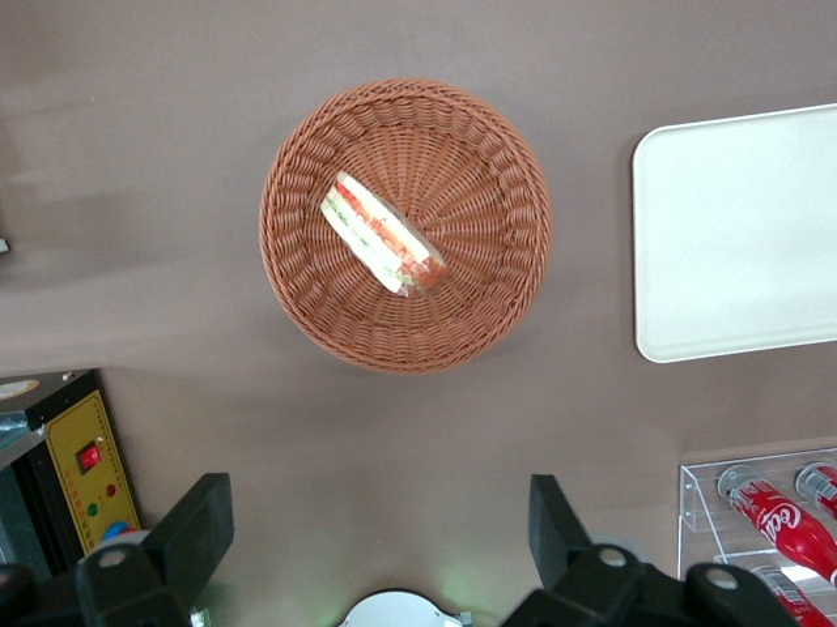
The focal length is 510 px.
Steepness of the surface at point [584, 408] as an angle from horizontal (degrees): 0
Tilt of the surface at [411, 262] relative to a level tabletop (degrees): 24
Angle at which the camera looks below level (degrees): 75
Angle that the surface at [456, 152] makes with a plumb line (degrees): 85
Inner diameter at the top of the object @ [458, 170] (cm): 27.4
